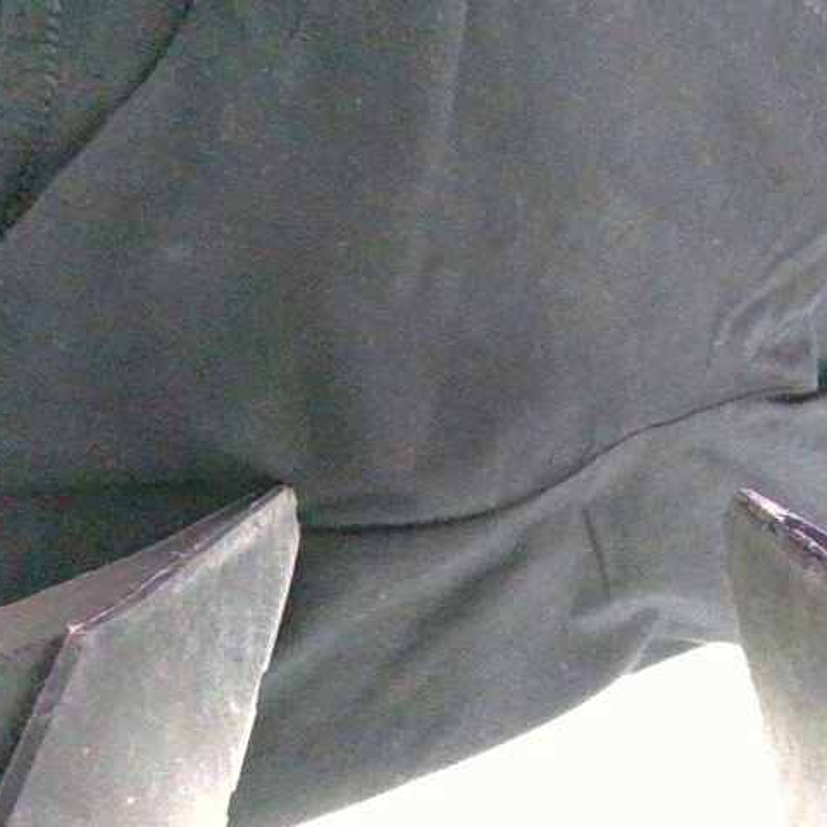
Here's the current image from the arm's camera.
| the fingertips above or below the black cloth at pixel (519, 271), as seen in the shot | Below. |
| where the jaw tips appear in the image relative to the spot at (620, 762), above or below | Above. |
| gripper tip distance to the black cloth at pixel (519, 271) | 5.0 centimeters. |
